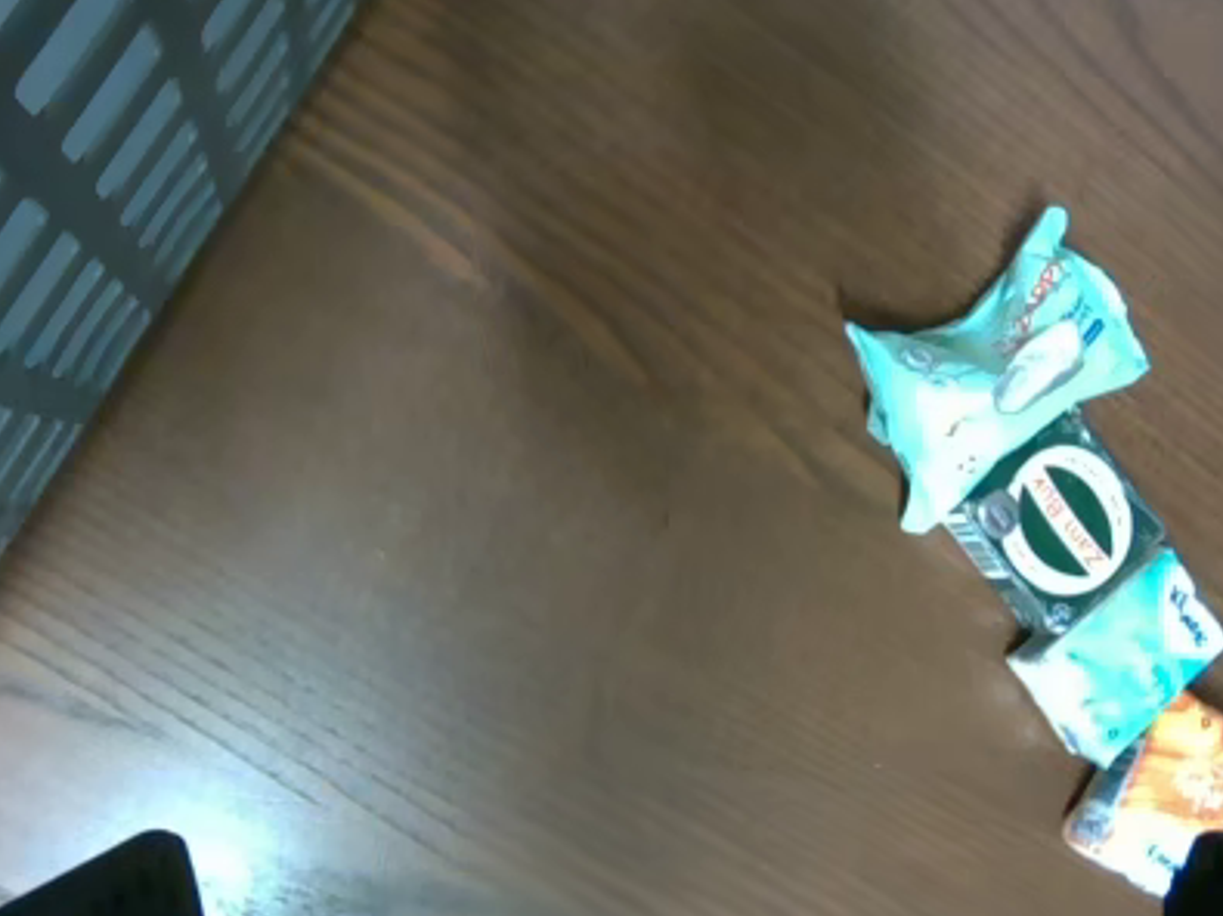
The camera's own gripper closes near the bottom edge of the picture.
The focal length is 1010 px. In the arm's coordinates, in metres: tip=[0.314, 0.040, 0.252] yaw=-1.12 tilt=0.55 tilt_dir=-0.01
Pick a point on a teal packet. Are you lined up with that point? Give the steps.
Teal packet: at (973, 382)
Going straight down, the gripper lands at: (471, 657)
Error right in the picture ≈ 0.169 m
Error up in the picture ≈ 0.099 m
Picture right, in the arm's axes = (cos(yaw), sin(yaw)) = (cos(-1.12), sin(-1.12)) = (0.436, -0.900)
Picture up, in the arm's axes = (-sin(yaw), cos(yaw)) = (0.900, 0.436)
Move = error right * picture right + error up * picture up = 0.169 * (0.436, -0.900) + 0.099 * (0.900, 0.436) = (0.163, -0.109) m
Target = tip + move = (0.314, 0.040) + (0.163, -0.109) = (0.477, -0.069) m
Distance to move = sqrt(0.163^2 + (-0.109)^2) = 0.196 m
Lined up (within 0.02 m)? 0.196 >= 0.02, so no
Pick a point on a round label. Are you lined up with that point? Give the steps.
Round label: at (1072, 536)
Going straight down, the gripper lands at: (471, 657)
Error right in the picture ≈ 0.218 m
Error up in the picture ≈ 0.046 m
Picture right, in the arm's axes = (cos(yaw), sin(yaw)) = (cos(-1.12), sin(-1.12)) = (0.436, -0.900)
Picture up, in the arm's axes = (-sin(yaw), cos(yaw)) = (0.900, 0.436)
Move = error right * picture right + error up * picture up = 0.218 * (0.436, -0.900) + 0.046 * (0.900, 0.436) = (0.136, -0.176) m
Target = tip + move = (0.314, 0.040) + (0.136, -0.176) = (0.450, -0.136) m
Distance to move = sqrt(0.136^2 + (-0.176)^2) = 0.222 m
Lined up (within 0.02 m)? 0.222 >= 0.02, so no
